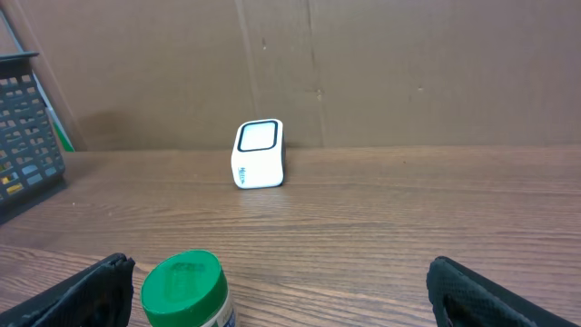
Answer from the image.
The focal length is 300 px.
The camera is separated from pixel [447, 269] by 8.5 centimetres.
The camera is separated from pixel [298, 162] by 60.0 centimetres.
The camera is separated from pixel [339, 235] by 38.3 centimetres.
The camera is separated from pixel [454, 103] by 53.6 centimetres.
